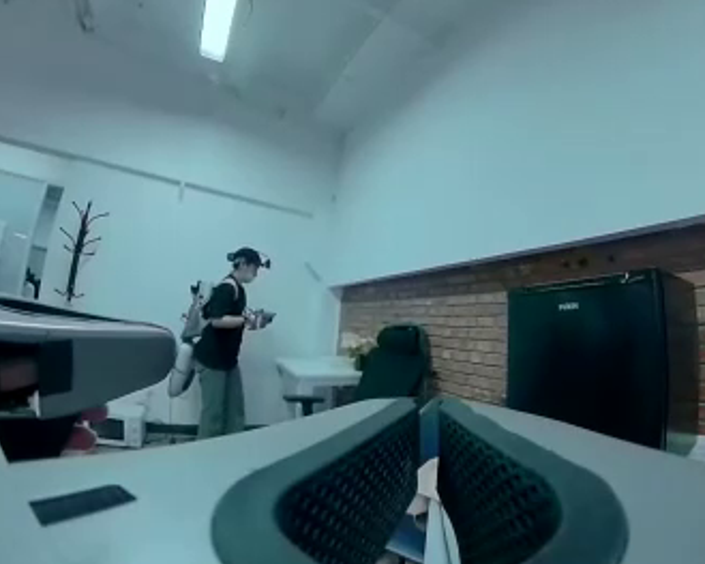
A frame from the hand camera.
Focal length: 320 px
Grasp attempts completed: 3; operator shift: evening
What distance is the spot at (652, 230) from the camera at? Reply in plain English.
About 74.1 cm from the camera.

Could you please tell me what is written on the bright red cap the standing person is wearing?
The cap is dark, not bright red, and no writing is readable on it.

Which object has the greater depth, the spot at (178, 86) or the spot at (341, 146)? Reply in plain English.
The spot at (341, 146) is the farther one.

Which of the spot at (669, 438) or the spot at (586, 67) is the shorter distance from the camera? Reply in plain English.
The spot at (669, 438) is closer.

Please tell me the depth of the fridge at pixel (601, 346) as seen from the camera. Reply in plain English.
Its depth is about 57.2 cm.

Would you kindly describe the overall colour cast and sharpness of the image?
Bluish-green tint, somewhat soft and blurry

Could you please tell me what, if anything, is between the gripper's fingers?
Something pale and thin, with a beige part at its top, can be seen between the fingers, though it's unclear whether it is gripped.

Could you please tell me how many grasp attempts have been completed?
3 grasp attempts

